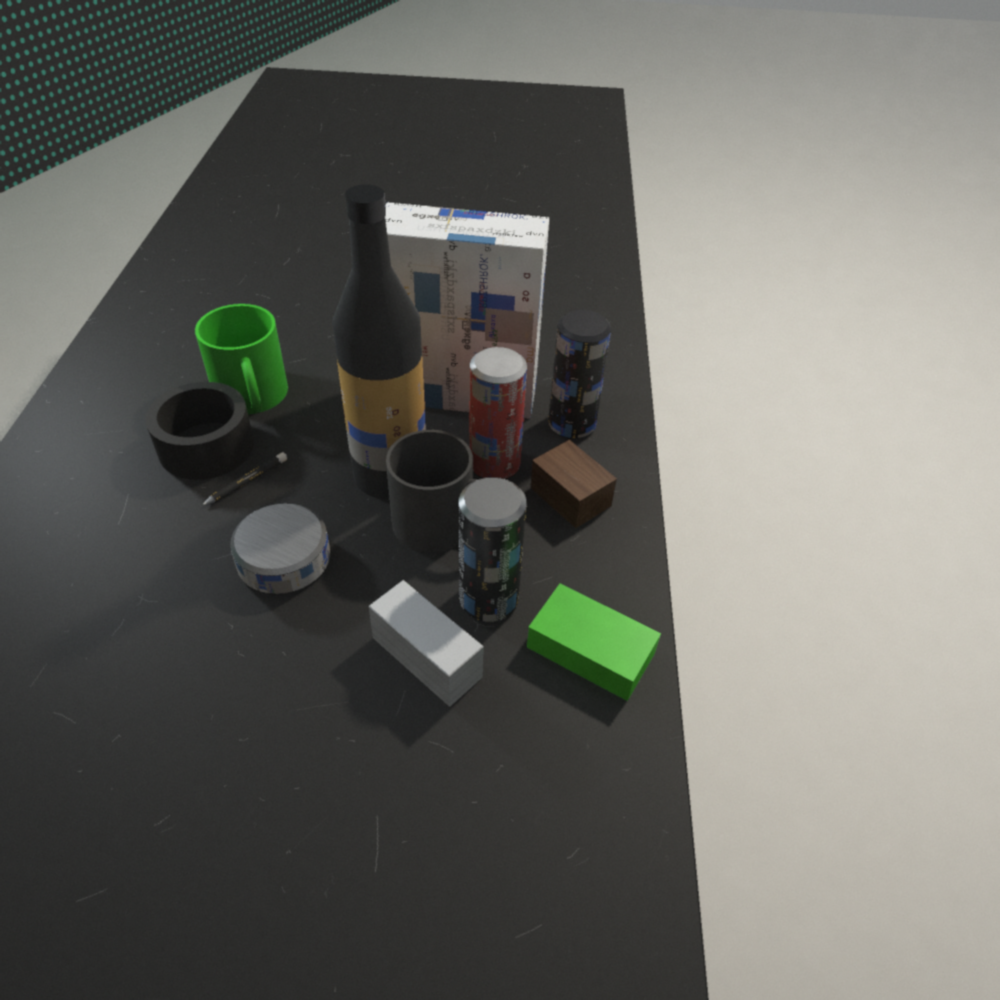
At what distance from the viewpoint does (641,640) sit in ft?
2.244

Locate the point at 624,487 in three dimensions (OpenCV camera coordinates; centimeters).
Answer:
(12.8, -1.3, 84.8)

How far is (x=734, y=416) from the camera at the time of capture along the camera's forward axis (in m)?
2.126

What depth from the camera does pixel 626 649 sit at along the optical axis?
0.678 meters

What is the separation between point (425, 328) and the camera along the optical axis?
0.846 m

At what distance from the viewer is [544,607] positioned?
70.4 cm

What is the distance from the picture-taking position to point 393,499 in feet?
2.471

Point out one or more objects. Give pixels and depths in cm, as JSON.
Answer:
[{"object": "pen", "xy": [246, 478], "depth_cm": 82.9}, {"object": "can", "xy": [496, 411], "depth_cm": 77.6}]

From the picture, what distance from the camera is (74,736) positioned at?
643mm

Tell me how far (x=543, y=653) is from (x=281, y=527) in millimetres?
262

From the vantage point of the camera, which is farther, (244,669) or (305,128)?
(305,128)

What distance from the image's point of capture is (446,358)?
0.870m

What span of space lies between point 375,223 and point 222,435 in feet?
0.950

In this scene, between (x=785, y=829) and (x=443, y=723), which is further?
(x=785, y=829)

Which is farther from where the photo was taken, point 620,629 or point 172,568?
point 172,568

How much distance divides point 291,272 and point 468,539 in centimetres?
61.5

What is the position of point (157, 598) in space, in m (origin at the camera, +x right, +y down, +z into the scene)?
(-0.304, 0.088, 0.735)

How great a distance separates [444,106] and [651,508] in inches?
39.89
